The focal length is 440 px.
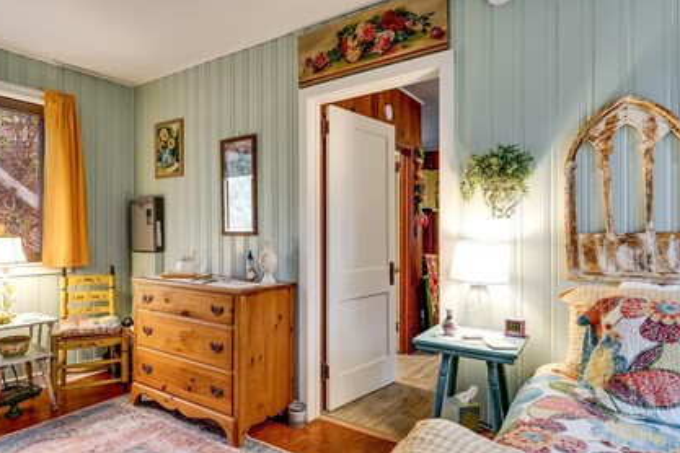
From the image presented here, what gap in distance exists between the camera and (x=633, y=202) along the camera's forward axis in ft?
6.88

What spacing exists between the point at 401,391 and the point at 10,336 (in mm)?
2958

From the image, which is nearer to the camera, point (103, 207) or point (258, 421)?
point (258, 421)

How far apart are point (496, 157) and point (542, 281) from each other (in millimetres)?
659

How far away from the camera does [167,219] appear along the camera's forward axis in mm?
3780

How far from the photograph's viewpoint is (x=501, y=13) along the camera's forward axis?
242cm

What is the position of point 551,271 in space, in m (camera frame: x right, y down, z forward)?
(1.02, 0.22, 2.27)

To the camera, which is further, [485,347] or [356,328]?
[356,328]

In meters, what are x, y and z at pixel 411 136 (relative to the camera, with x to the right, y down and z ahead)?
(0.71, -0.92, 4.66)

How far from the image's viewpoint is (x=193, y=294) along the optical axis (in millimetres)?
2720

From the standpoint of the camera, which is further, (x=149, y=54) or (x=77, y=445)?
(x=149, y=54)

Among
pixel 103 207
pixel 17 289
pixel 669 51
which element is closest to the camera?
pixel 669 51

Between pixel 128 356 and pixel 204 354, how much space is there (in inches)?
43.5

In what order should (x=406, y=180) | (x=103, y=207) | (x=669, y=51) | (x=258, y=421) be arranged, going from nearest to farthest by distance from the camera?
(x=669, y=51)
(x=258, y=421)
(x=103, y=207)
(x=406, y=180)

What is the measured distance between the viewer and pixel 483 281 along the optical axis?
7.10 feet

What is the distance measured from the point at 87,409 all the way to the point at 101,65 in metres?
2.74

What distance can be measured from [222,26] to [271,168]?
1016 mm

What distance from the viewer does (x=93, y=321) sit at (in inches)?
123

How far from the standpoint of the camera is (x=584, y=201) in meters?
2.20

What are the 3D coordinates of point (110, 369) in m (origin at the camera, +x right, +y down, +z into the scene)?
(-2.01, 1.24, 3.56)

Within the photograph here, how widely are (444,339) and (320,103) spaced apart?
1.77 meters

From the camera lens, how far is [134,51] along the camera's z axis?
3276 mm

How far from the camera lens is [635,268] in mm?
2071
